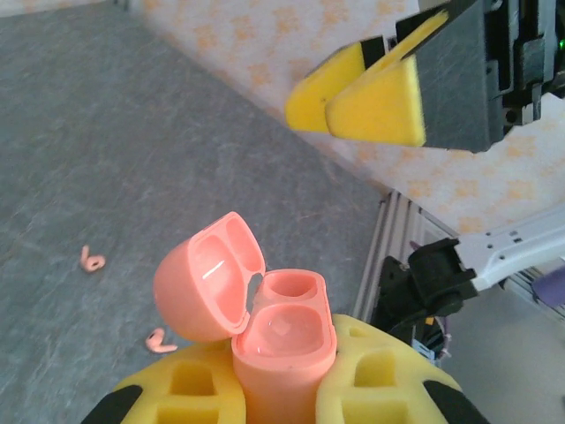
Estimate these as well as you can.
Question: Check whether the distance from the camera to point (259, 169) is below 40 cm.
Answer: nope

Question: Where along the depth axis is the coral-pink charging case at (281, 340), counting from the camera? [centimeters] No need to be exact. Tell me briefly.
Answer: The distance between the lens and the coral-pink charging case at (281, 340) is 7 cm.

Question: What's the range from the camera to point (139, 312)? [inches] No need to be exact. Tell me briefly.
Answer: The depth of point (139, 312) is 15 in.

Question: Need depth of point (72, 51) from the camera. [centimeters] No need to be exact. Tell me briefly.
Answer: The depth of point (72, 51) is 57 cm.

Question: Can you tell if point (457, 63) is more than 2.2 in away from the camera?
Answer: yep

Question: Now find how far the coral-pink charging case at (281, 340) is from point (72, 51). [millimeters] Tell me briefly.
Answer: The coral-pink charging case at (281, 340) lies at a distance from point (72, 51) of about 670 mm.

